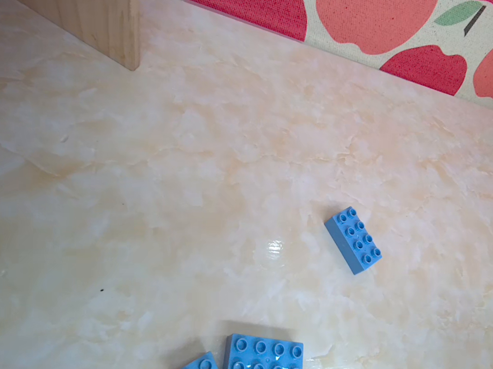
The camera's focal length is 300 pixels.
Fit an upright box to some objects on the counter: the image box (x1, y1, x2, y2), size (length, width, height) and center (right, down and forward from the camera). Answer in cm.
- blue toy brick: [325, 207, 382, 274], [6.2, 3.2, 2.1], [11.5, 6.1, 31.8] cm

